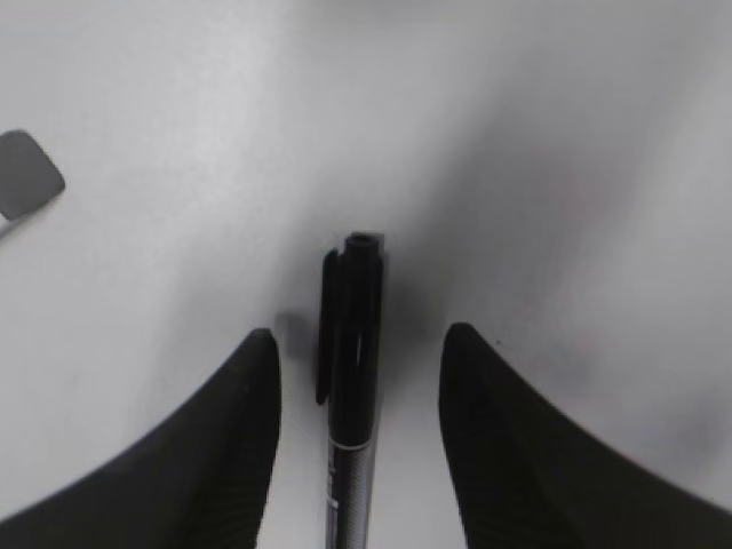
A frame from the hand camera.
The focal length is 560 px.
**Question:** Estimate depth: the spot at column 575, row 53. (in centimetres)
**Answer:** 11.3 centimetres

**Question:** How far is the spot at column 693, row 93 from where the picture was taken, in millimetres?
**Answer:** 115 millimetres

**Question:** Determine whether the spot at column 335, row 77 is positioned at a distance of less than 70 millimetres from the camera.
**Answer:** No

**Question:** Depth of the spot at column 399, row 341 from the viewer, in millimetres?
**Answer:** 135 millimetres

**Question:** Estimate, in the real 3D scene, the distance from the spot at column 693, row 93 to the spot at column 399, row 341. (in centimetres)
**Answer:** 8.2 centimetres

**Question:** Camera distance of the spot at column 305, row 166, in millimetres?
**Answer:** 120 millimetres

